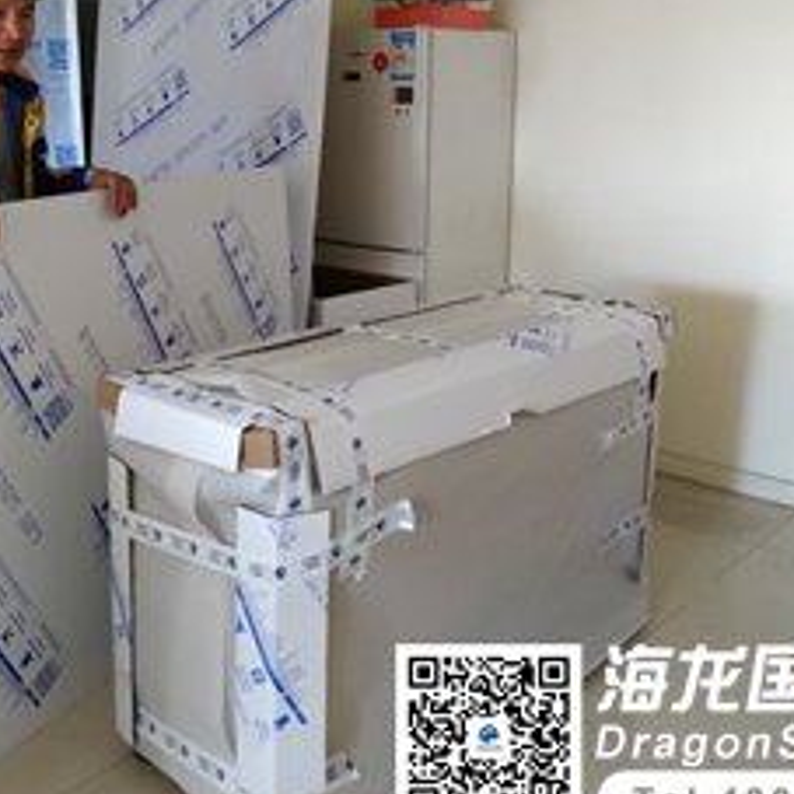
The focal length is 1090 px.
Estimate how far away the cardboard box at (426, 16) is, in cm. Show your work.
Edge pixels: (372, 13), (494, 15)
Real size: about 45.1 cm
Size in pixels = sqrt((494 - 372)^2 + (15 - 13)^2) = 122 px
Depth = focal length * real size / size in pixels = 1090 * 45.1 / 122 = 402.9 cm
